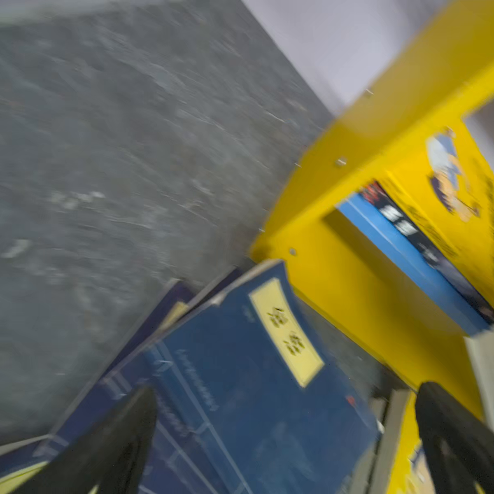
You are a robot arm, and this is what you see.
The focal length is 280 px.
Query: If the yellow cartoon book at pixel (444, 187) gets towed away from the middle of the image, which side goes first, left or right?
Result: right
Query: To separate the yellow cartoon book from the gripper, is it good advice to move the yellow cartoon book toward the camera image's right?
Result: yes
